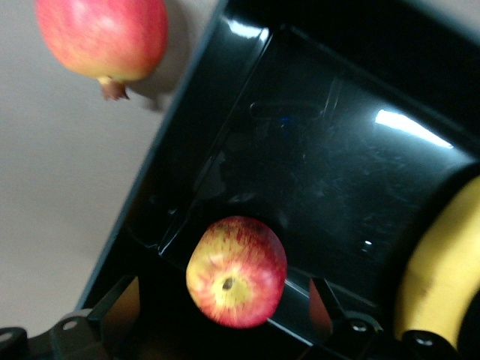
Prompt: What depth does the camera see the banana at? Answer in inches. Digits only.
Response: 7.6

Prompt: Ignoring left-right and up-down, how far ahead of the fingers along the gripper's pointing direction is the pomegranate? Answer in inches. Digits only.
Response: 0.6

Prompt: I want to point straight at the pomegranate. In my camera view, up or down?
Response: up

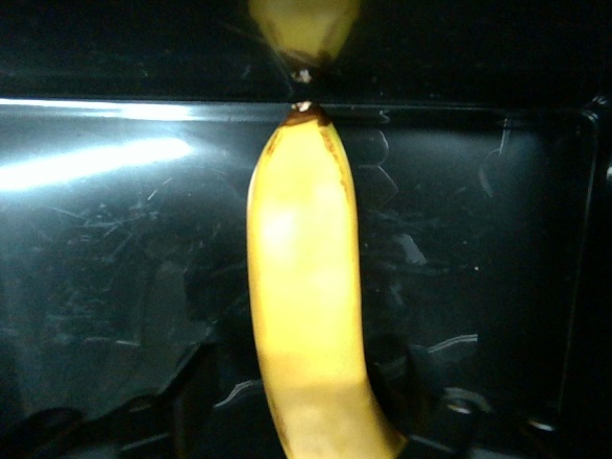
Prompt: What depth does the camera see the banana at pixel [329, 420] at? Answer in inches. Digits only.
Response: 4.8

